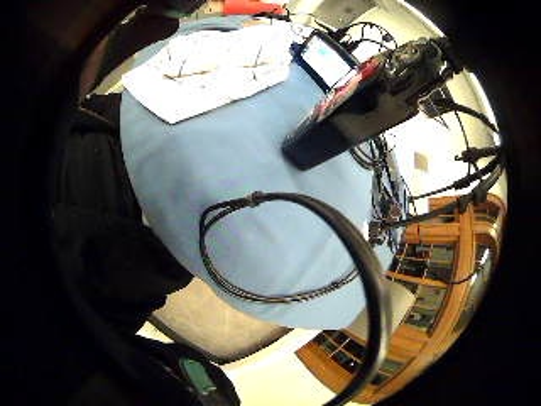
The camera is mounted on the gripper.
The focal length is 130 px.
### Work out whether pixel (306,114) or pixel (208,208) is the more distant one.
[1] pixel (208,208)
[2] pixel (306,114)
[2] pixel (306,114)

### What's the straight distance from pixel (311,170) over to pixel (311,247)?
[1] 2.2 in
[2] 4.4 in
[2] 4.4 in

### Identify the one closer to the camera: pixel (311,170) or pixel (224,173).
[1] pixel (224,173)
[2] pixel (311,170)
[1] pixel (224,173)

### between pixel (213,278) and pixel (311,247) which is further from camera
[1] pixel (311,247)
[2] pixel (213,278)
[1] pixel (311,247)

### How far away from the viewer does pixel (234,185) sit?
[1] 5.4 in
[2] 1.7 in
[3] 2.5 in
[4] 3.7 in
[1] 5.4 in

